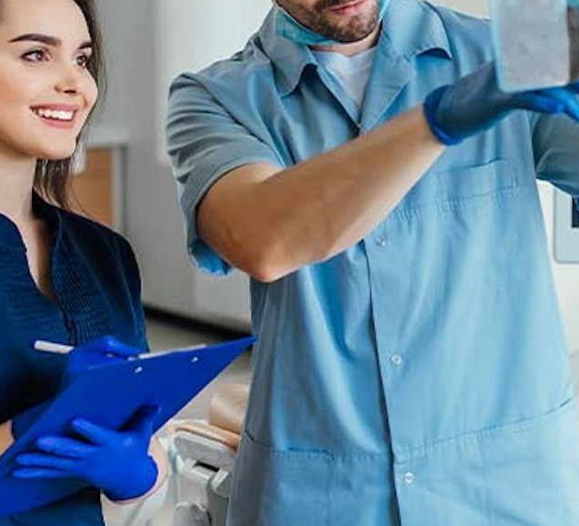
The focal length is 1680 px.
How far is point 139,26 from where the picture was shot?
651 cm

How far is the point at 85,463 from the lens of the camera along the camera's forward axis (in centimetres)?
147

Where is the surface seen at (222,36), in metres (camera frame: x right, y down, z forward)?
(-0.21, -0.73, 5.39)

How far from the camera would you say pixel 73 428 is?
57.8 inches

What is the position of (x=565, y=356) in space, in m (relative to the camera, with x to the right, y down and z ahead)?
(0.25, 0.08, 1.50)

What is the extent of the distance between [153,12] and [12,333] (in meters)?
5.01

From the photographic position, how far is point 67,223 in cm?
163

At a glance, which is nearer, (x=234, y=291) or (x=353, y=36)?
(x=353, y=36)

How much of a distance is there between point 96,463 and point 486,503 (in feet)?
1.11

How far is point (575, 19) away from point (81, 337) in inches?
23.9

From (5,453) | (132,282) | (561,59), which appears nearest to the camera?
(561,59)

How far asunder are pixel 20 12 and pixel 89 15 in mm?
106

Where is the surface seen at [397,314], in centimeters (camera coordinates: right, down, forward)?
(9, 4, 141)

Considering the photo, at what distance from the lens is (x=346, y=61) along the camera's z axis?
1483 millimetres

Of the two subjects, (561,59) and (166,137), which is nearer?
(561,59)

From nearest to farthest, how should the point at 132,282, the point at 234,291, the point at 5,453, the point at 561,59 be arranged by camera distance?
the point at 561,59
the point at 5,453
the point at 132,282
the point at 234,291

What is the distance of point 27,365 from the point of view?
150cm

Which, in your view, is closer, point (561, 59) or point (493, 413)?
point (561, 59)

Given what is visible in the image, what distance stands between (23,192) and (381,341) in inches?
15.3

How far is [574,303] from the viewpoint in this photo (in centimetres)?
348

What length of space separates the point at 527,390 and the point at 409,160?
0.99ft

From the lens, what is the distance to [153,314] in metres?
6.56

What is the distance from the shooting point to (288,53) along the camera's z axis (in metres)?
1.47
